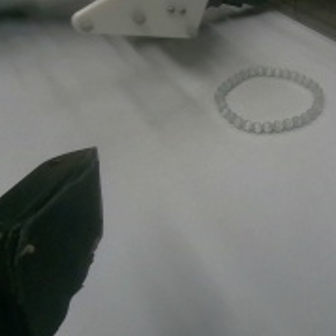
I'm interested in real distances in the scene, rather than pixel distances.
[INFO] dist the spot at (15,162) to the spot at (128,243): 0.087 metres.
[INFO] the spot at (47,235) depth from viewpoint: 0.075 metres.
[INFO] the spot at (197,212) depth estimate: 0.188 metres.
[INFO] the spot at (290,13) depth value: 0.312 metres.
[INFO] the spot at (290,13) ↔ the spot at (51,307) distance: 0.301 metres.
